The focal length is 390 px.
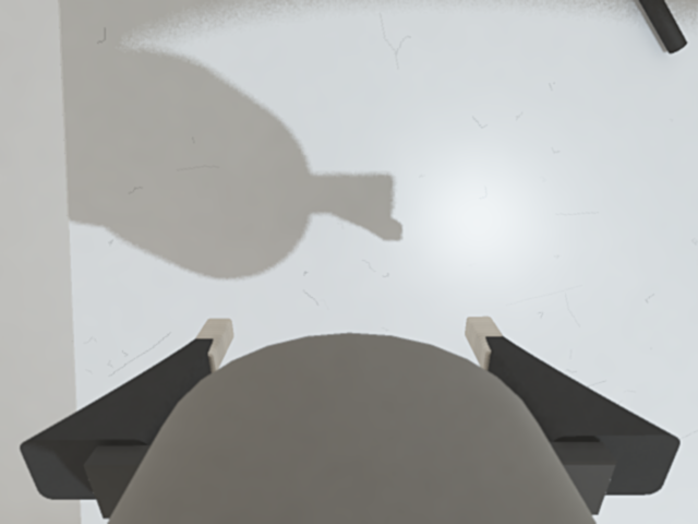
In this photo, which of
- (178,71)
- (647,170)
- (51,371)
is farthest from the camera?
(51,371)

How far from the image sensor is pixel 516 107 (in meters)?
0.177

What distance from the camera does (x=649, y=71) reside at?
0.173 m

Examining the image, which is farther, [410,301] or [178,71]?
[410,301]

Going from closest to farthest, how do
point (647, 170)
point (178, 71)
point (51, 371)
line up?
point (178, 71), point (647, 170), point (51, 371)

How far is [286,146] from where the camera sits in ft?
0.592

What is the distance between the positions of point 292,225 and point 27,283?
1.248 metres

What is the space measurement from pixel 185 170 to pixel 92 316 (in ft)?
0.324

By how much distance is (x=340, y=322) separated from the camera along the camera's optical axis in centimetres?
21.7

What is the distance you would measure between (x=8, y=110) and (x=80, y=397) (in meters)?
1.041

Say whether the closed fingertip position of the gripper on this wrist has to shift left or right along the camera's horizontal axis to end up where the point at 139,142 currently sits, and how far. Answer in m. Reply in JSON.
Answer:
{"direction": "left", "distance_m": 0.096}

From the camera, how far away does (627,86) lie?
0.175 meters

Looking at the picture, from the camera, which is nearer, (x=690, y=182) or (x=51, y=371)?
(x=690, y=182)

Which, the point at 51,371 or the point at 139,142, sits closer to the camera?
the point at 139,142

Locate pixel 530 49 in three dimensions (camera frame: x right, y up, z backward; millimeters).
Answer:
(78, 91, -168)

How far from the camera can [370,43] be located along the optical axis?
16.5cm

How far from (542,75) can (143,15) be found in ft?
0.560

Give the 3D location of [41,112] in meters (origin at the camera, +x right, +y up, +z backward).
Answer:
(-0.727, 0.353, -0.925)

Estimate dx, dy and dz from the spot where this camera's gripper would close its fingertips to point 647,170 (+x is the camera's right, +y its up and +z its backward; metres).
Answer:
(0.145, 0.069, -0.042)

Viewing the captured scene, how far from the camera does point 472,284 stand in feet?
0.690

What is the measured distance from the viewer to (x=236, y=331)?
21.7 centimetres

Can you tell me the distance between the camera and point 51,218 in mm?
1022

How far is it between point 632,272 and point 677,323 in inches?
1.92

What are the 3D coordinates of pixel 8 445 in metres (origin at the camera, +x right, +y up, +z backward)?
(-1.143, -0.616, -1.309)

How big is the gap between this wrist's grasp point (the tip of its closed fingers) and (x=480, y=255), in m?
0.093

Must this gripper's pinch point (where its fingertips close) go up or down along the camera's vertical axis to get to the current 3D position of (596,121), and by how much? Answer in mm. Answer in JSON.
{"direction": "up", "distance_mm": 89}

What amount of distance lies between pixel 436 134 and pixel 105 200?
160 mm
